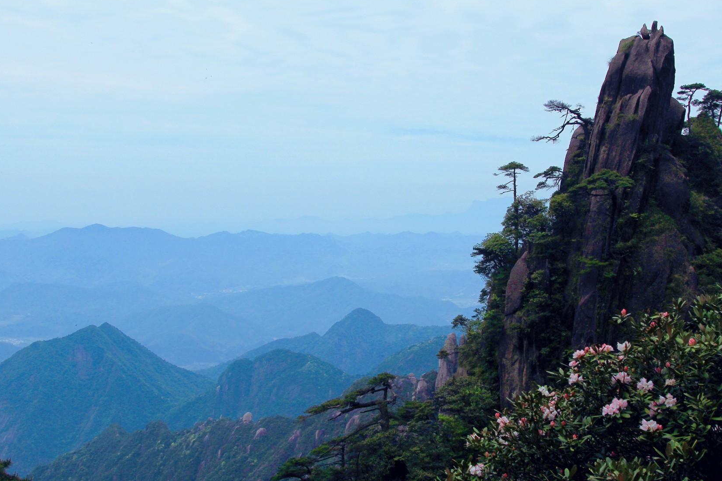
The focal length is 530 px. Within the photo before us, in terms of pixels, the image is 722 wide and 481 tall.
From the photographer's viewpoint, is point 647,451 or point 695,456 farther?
point 647,451

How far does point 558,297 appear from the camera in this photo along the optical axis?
28617mm

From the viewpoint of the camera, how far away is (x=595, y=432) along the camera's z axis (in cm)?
824

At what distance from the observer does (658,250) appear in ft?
84.6

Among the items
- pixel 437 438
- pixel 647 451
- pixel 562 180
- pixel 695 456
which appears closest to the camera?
pixel 695 456

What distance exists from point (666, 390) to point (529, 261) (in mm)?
23062

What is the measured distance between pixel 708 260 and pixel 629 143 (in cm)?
719

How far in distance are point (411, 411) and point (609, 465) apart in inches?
939

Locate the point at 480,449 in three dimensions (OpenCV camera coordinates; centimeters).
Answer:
(220, 385, 961)

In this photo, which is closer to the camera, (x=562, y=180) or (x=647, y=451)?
(x=647, y=451)

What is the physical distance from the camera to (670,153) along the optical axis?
2844 cm

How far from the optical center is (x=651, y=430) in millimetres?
7310

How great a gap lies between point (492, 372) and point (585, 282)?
28.6 ft

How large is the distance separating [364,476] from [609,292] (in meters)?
15.8

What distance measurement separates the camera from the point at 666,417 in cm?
744

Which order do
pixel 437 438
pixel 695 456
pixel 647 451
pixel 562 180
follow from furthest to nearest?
pixel 562 180 > pixel 437 438 > pixel 647 451 > pixel 695 456

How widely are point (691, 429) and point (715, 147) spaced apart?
28530 millimetres

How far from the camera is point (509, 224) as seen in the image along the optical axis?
33.2 m

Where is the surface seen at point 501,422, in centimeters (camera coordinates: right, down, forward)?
(253, 326, 933)

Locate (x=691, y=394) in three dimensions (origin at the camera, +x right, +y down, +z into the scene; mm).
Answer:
(4824, 2246, 7437)

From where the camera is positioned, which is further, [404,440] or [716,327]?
[404,440]

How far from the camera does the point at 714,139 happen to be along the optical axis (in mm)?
29678

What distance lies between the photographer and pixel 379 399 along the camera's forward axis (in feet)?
98.6
